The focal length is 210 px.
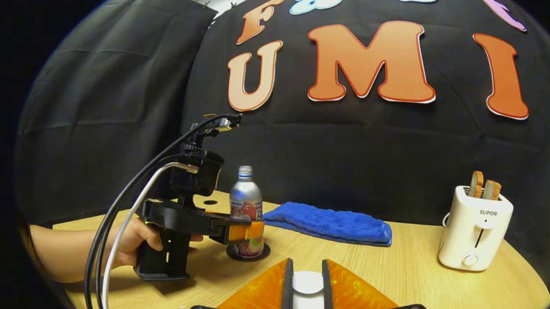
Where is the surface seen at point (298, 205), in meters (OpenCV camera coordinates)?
(0.069, 0.178, 0.594)

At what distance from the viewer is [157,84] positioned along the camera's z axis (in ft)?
2.707

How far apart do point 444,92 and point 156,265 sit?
2.236 feet

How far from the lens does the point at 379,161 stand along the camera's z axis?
0.483 meters

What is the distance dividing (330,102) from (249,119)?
32.1cm

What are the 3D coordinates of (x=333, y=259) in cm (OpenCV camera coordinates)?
(11.0, 23.5, 33.3)

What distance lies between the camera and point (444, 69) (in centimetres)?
32.2

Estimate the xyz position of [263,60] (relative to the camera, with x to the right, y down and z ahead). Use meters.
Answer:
(-0.058, -0.411, 0.698)

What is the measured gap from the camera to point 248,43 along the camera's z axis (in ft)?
2.470

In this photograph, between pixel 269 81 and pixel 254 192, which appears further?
pixel 269 81

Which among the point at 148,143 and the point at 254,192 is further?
the point at 148,143

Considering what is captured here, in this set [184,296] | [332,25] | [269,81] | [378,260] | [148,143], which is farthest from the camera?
[148,143]

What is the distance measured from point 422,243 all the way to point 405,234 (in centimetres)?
6.8

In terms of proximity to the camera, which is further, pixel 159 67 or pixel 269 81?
pixel 159 67

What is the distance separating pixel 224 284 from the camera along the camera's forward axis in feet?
0.841

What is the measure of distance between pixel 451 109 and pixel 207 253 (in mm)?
679

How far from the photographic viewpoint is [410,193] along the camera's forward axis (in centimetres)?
43.8

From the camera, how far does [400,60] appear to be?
39.9 centimetres

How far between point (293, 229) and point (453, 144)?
48.6cm

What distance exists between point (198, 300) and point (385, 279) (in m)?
0.313

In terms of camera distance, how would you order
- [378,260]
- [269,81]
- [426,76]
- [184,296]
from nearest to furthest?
[184,296]
[378,260]
[426,76]
[269,81]

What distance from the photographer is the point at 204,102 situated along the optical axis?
0.905 meters

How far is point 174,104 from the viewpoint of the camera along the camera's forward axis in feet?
3.026
